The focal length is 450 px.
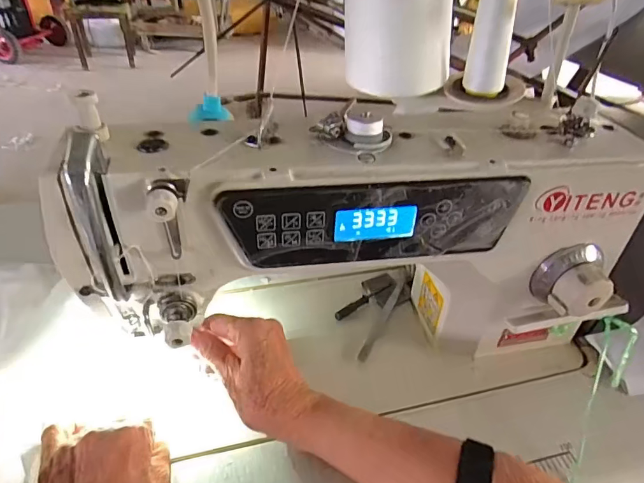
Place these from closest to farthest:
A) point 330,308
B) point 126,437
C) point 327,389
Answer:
point 126,437
point 327,389
point 330,308

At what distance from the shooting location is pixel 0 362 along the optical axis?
0.325 m

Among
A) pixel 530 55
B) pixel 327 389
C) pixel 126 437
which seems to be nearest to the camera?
pixel 126 437

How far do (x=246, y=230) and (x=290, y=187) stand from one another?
40 millimetres

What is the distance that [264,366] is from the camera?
1.115ft

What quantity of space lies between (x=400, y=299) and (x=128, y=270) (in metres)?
0.285

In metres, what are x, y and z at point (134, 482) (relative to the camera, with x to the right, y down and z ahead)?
(-0.117, 0.151, 0.287)

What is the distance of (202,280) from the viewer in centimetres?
30.8

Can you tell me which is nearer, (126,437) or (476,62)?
(126,437)

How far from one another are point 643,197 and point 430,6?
1.213 feet

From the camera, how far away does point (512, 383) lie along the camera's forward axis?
405mm

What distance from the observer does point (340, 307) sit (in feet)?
1.535

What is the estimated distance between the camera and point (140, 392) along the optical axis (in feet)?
1.228

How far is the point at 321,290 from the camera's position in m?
0.492

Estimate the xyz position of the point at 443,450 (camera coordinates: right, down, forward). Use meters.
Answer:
(0.083, 0.143, 0.300)

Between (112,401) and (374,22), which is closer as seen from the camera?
(112,401)

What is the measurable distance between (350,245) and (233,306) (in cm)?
20.2

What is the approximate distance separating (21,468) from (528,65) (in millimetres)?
1092

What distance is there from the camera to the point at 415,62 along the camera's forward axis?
0.617 m

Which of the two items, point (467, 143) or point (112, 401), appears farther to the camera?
point (112, 401)

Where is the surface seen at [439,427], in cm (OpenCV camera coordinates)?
(10.2, 16.2, 38.3)

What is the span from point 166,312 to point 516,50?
983mm

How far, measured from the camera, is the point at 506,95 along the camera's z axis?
633mm
